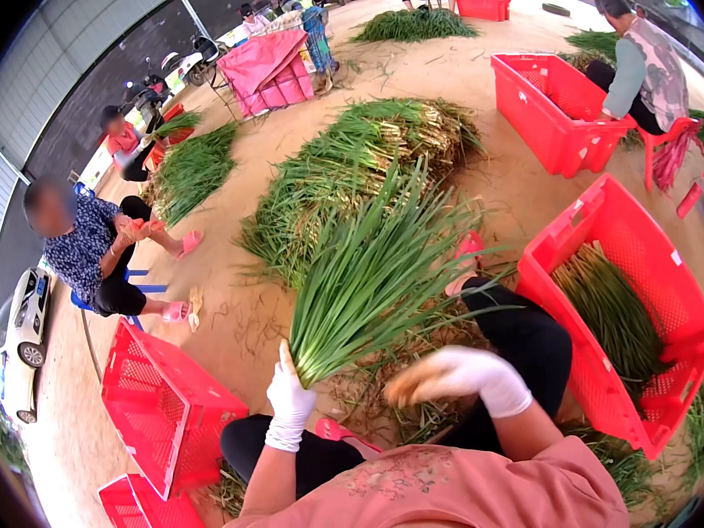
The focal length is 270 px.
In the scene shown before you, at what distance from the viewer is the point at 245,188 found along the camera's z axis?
4.258 ft

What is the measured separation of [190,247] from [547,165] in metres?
1.698

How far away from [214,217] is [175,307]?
1.723 feet

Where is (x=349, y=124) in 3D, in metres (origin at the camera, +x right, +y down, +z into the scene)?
(-0.016, -0.527, 0.932)

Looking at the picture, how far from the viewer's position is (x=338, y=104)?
4.643ft

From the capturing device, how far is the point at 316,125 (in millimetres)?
1377

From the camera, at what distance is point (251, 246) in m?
1.098

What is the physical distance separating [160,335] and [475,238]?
1425 mm

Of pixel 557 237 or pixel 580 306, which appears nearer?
pixel 557 237

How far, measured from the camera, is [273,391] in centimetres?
40.6

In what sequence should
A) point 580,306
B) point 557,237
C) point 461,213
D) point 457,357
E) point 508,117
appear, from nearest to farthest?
point 457,357
point 557,237
point 580,306
point 461,213
point 508,117

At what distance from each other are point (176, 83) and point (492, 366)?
7528 millimetres

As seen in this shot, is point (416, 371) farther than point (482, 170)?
No

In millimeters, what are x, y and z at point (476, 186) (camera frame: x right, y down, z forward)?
(473, -294, 923)

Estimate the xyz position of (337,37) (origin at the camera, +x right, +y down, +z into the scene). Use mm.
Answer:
(-196, -2536, 2236)

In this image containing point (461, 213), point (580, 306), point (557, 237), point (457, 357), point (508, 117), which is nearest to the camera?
point (457, 357)

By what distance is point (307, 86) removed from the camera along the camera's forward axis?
1.442 m

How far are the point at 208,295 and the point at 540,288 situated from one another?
119.4cm

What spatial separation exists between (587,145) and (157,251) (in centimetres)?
219.9

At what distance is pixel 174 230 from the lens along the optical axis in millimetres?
1349

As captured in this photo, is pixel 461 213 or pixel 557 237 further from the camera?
pixel 461 213

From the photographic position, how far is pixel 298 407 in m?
0.387

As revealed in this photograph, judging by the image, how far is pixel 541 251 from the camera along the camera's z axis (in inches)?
17.65
